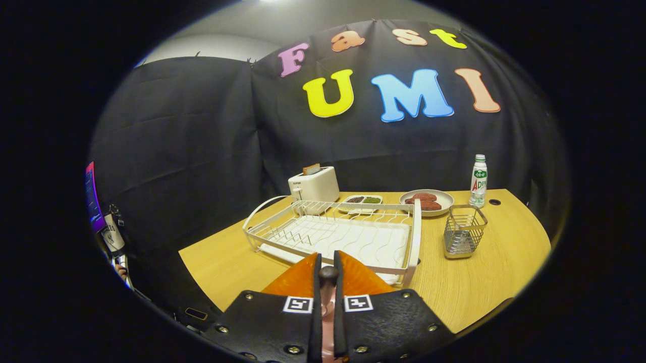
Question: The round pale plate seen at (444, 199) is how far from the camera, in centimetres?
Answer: 51.9

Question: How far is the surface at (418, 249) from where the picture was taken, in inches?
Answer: 7.4

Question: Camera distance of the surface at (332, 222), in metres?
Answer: 0.523

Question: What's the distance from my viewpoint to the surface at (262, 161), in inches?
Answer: 41.4

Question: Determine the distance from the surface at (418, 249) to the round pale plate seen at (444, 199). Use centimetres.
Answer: 46.1

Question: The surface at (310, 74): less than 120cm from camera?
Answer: yes

